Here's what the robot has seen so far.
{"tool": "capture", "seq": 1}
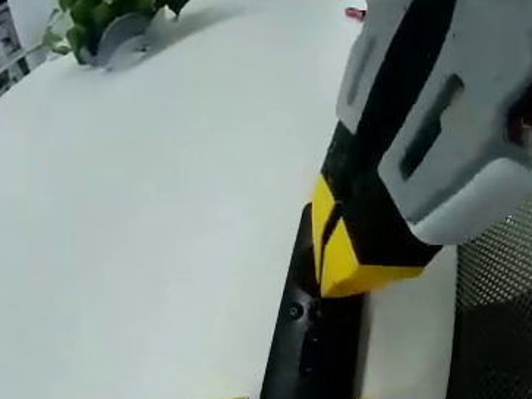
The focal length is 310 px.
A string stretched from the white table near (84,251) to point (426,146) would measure twenty-one centimetres.
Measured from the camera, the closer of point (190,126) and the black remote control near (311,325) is the black remote control near (311,325).
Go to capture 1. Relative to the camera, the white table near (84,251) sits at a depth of nineteen centimetres.
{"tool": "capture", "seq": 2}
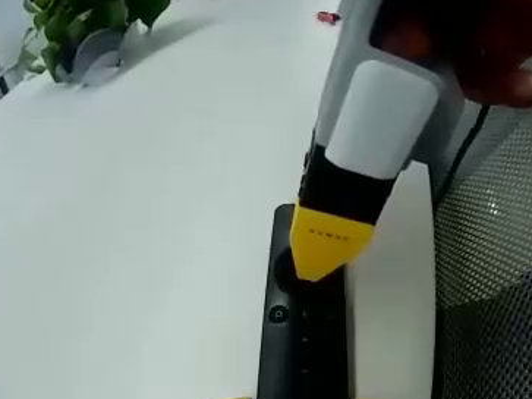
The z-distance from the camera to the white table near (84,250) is nineteen centimetres.
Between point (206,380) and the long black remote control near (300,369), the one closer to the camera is the long black remote control near (300,369).
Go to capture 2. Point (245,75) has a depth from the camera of thirty-six centimetres.
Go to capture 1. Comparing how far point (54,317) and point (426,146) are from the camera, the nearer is point (426,146).
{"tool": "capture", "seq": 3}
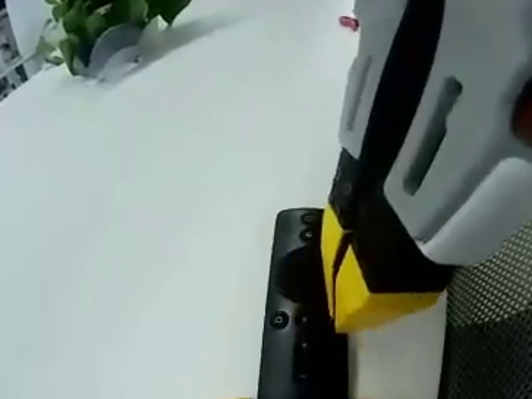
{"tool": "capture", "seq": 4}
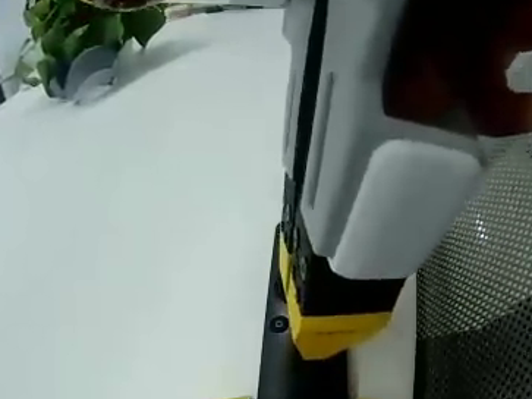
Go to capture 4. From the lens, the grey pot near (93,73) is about forty-four centimetres away.
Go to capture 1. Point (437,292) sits fourteen centimetres from the camera.
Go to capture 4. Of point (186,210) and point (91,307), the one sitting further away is point (186,210).
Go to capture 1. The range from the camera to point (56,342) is fourteen centimetres.
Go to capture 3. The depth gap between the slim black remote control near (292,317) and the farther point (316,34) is thirty-six centimetres.
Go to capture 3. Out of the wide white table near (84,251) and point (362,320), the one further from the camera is the wide white table near (84,251).
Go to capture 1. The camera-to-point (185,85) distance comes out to thirty-four centimetres.
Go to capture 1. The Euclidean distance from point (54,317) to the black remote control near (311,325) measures sixteen centimetres.
